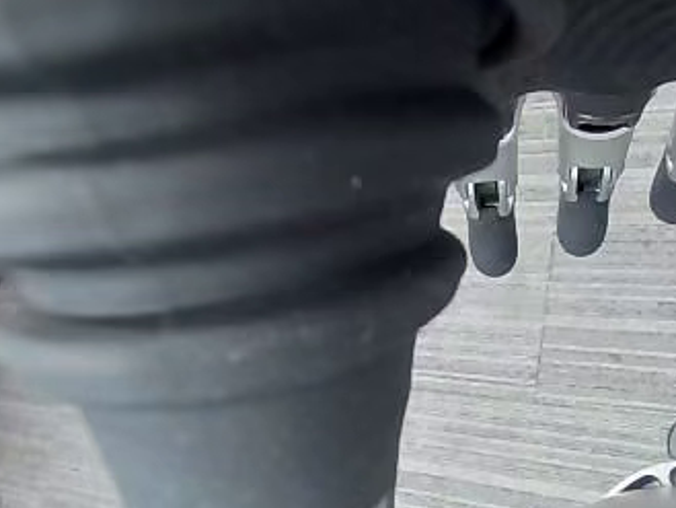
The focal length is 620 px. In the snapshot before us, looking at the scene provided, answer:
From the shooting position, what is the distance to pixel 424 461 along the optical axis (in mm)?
624

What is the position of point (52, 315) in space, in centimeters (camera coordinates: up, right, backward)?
(-0.6, -2.5, -5.8)

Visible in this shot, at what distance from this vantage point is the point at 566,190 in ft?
0.60

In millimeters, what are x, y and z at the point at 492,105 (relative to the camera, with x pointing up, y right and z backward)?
(16, 17, -68)

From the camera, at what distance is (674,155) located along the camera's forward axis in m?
0.16

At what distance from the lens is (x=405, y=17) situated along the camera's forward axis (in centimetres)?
5.6

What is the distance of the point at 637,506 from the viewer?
0.469 ft

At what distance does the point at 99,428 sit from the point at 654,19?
82 millimetres

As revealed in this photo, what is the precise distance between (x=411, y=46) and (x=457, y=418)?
60.3cm

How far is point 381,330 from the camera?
0.200 ft

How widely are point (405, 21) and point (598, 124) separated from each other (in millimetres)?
105

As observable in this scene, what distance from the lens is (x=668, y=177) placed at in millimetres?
170

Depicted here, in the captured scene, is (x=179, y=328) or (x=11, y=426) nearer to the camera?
(x=179, y=328)

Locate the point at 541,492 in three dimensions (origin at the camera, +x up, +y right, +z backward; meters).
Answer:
(-0.232, 0.197, -0.559)

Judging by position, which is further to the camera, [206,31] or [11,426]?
[11,426]

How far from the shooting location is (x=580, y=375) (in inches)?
22.42

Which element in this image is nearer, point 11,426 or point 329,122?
point 329,122

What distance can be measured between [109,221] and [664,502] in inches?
6.13

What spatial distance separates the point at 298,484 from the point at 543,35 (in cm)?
5.3

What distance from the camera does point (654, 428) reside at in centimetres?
52.6

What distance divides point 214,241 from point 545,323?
1.937ft
